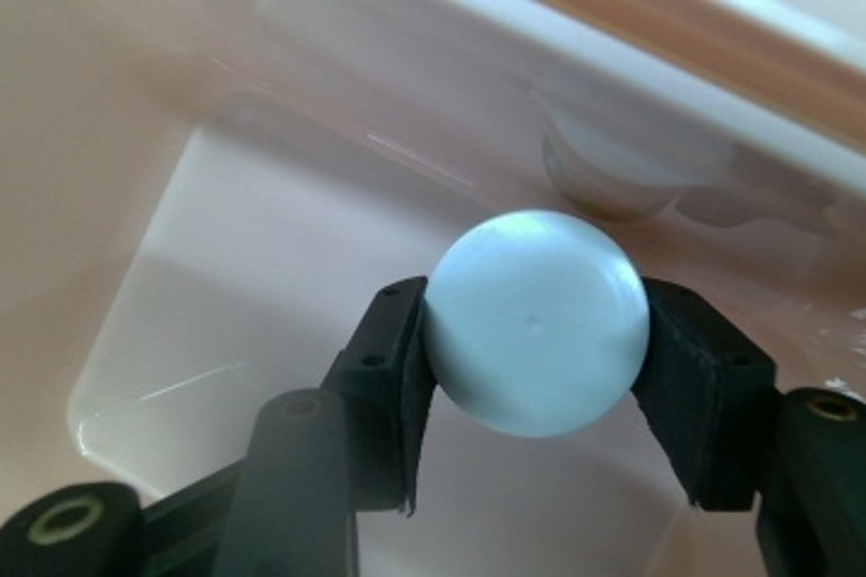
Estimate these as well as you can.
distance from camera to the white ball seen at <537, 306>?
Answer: Around 8.2 cm.
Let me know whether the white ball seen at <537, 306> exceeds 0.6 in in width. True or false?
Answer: True.
